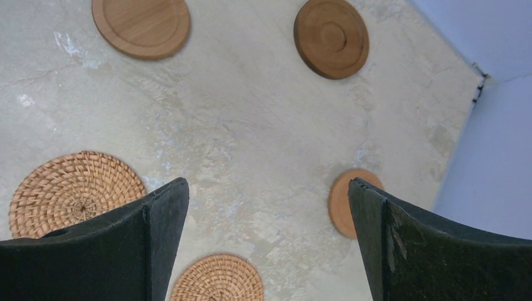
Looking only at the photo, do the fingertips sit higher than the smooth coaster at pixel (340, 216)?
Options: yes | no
yes
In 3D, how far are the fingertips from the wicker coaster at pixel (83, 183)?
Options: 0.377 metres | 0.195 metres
0.195 metres
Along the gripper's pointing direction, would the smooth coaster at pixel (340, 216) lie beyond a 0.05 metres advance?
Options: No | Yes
Yes
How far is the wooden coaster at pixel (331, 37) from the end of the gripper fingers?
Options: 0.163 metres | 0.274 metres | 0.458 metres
0.274 metres
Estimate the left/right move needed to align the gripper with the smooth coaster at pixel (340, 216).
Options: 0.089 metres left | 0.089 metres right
0.089 metres right
